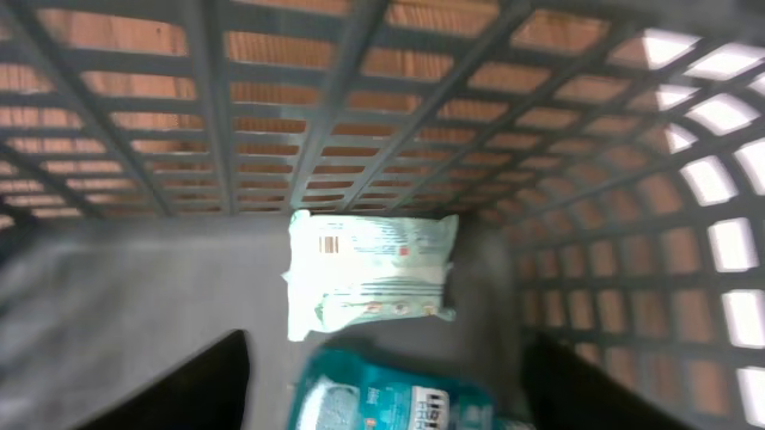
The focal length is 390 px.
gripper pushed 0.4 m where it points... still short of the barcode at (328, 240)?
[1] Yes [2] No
[2] No
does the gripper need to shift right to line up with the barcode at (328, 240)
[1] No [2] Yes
[1] No
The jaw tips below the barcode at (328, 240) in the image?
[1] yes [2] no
[1] yes
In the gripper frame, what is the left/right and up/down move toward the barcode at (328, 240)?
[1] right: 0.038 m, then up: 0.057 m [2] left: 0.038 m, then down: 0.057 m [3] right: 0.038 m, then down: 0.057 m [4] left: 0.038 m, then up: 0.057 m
[2] left: 0.038 m, then down: 0.057 m
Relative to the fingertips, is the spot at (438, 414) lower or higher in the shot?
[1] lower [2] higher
[1] lower
